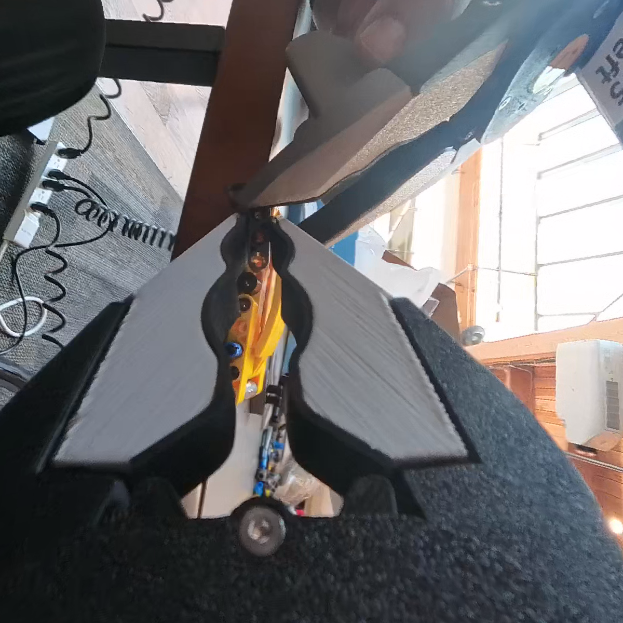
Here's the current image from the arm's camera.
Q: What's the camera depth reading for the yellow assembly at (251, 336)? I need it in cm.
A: 14.9 cm
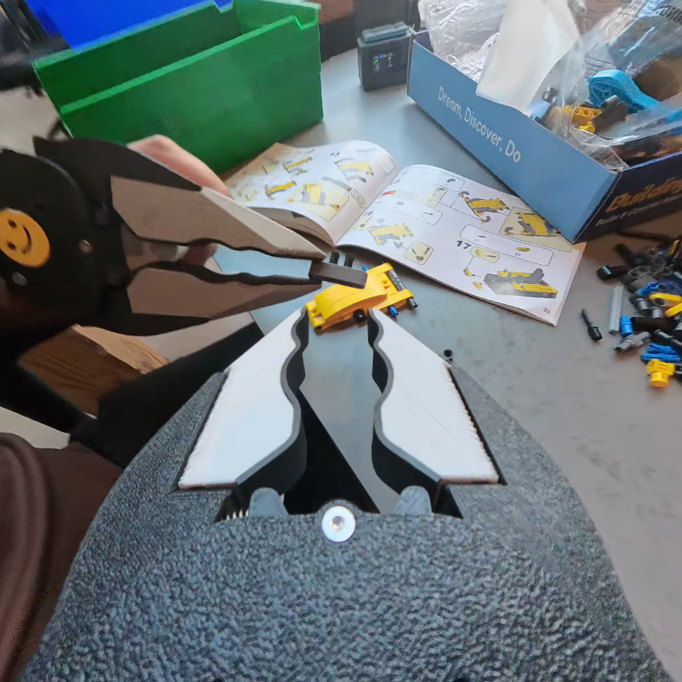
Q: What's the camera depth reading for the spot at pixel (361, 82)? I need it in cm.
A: 42.7 cm
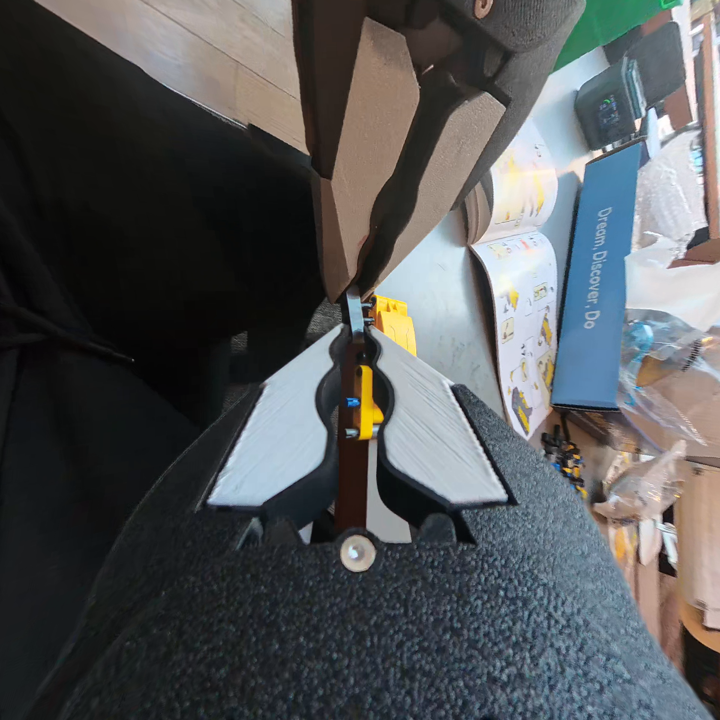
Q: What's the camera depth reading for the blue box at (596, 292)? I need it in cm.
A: 31.7 cm
